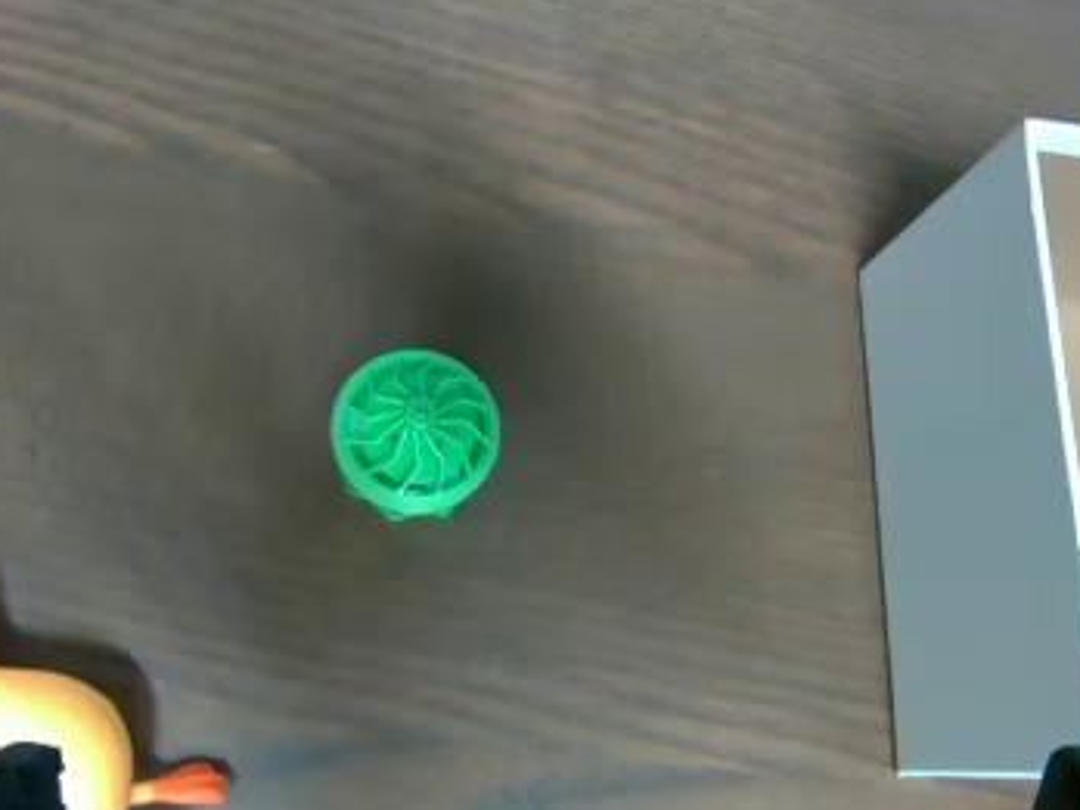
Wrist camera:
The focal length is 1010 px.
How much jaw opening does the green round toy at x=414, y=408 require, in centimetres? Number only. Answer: 5.0
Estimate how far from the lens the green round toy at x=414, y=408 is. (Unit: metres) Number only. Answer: 0.306
